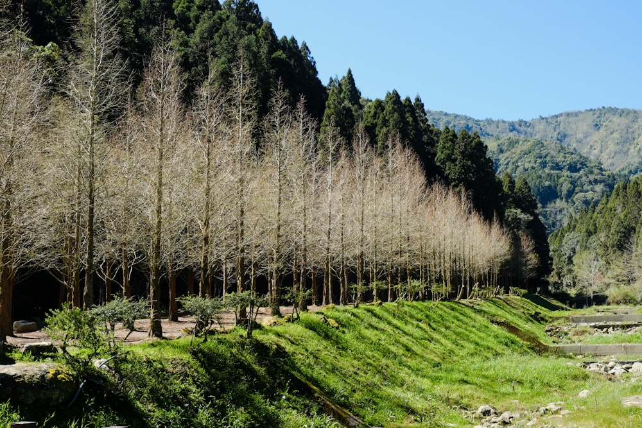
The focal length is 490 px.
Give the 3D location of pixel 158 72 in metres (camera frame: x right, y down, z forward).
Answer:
(-5.06, -4.41, 15.15)

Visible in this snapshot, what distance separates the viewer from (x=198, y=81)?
4750 centimetres

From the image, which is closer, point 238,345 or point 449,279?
point 238,345

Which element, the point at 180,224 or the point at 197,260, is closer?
the point at 180,224

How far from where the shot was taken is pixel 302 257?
23.1 m

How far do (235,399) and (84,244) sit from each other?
474 inches

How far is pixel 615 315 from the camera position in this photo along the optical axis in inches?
1860

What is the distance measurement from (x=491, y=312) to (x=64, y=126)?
111ft

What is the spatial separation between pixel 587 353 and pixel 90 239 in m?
27.6

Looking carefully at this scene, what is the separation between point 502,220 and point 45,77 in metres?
65.6

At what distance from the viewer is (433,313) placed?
30344 millimetres

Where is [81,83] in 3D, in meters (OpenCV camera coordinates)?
(-6.60, -3.60, 13.45)

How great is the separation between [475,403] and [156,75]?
48.7 ft

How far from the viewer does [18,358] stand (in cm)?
903

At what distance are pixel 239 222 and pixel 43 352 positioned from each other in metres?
9.70

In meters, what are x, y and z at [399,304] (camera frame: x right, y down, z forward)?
(4.70, 5.41, 29.12)

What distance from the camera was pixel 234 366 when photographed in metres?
12.8

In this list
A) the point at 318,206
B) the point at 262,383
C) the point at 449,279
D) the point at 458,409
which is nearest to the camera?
the point at 262,383

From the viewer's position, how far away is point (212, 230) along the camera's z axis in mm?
16938

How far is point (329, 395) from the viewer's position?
14.2m

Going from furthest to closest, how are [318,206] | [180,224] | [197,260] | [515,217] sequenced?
[515,217]
[318,206]
[197,260]
[180,224]

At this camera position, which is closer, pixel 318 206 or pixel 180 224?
pixel 180 224

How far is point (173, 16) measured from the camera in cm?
6103
